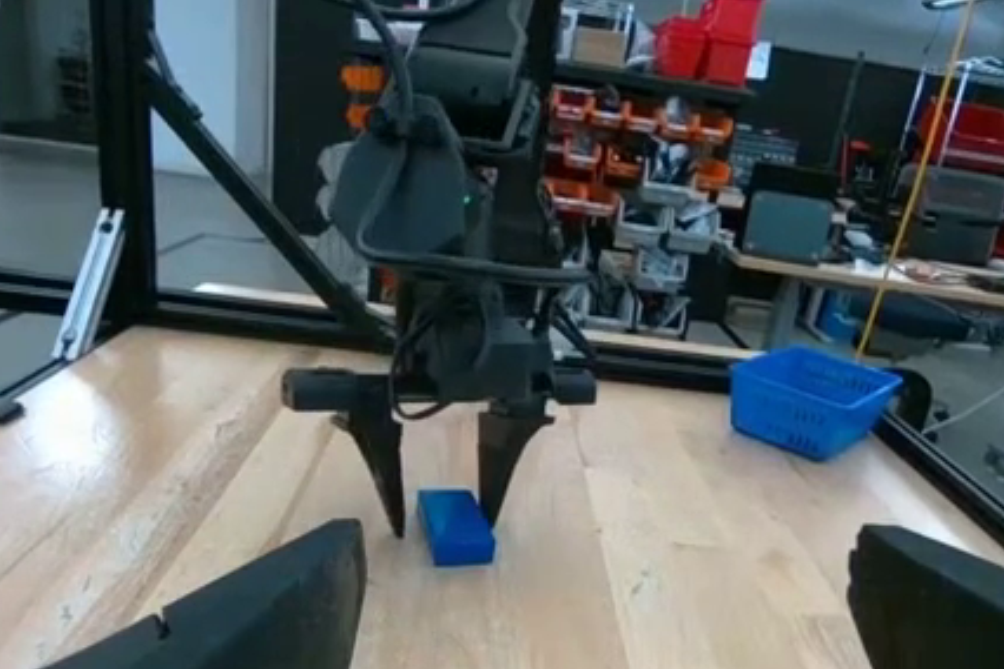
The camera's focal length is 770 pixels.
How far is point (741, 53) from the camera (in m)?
1.90
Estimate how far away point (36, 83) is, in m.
4.40
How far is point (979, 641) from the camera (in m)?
0.08
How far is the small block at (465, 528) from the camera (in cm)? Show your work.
Real span ≈ 3.8 cm
Edges: (425, 528), (491, 528)
Span in pixels = 491 - 425 = 66 px
Distance = focal length * real span / span in pixels = 770 * 3.8 / 66 = 44.3 cm
